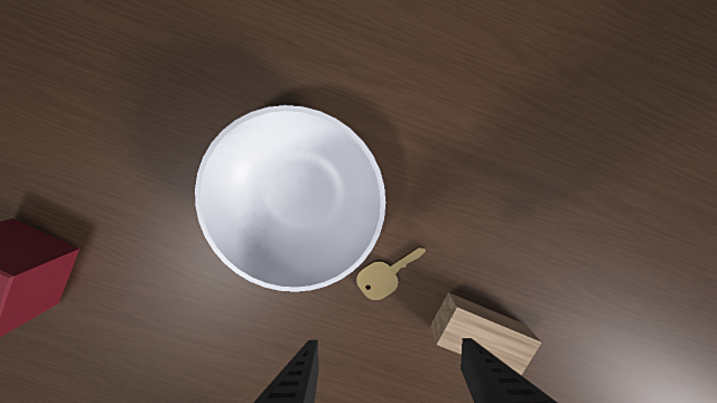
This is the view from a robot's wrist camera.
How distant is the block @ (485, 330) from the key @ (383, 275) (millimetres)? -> 78
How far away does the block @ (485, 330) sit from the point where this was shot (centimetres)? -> 22.4
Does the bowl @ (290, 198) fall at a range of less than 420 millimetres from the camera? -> Yes
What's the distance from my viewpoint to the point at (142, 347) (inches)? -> 9.8
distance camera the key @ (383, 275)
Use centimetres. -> 23.5
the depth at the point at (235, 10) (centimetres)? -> 20.2
